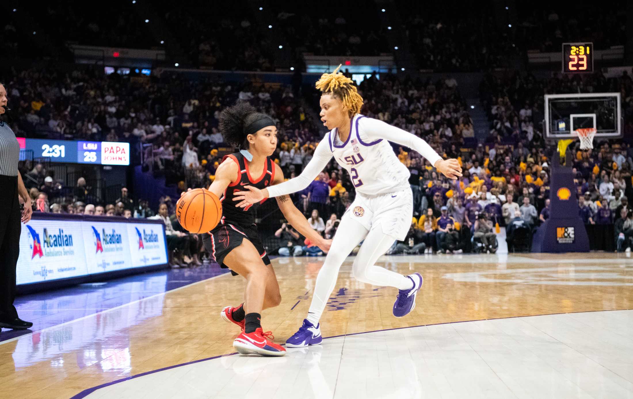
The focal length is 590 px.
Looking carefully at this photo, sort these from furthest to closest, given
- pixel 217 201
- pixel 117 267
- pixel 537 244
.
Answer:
pixel 537 244, pixel 117 267, pixel 217 201

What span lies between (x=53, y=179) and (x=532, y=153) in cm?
1581

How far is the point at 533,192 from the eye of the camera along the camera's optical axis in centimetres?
1822

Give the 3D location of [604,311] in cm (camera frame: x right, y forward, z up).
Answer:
(290, 596, -113)

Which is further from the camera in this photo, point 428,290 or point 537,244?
point 537,244

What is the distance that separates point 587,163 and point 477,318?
16.2m

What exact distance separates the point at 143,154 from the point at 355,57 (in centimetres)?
1402

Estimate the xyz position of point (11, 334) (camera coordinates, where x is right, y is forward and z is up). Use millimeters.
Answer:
(-2666, 5160, -1182)

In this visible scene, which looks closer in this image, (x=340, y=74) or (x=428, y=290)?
(x=340, y=74)

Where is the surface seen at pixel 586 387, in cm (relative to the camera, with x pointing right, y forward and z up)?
(142, 310, -99)

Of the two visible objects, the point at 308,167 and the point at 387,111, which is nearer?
the point at 308,167

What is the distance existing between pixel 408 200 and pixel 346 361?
1505 millimetres

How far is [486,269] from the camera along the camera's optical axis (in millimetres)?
11500

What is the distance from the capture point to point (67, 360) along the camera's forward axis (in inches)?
160

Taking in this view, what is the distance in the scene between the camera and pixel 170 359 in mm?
4020

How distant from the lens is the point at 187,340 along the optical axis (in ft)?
15.5

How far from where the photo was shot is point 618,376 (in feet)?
10.9

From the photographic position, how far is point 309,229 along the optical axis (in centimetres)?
471

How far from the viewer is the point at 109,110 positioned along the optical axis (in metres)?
22.3

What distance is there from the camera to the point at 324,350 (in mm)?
4238

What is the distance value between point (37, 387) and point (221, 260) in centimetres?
159

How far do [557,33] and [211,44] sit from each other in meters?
17.1

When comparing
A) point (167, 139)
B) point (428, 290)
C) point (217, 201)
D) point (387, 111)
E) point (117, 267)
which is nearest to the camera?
point (217, 201)
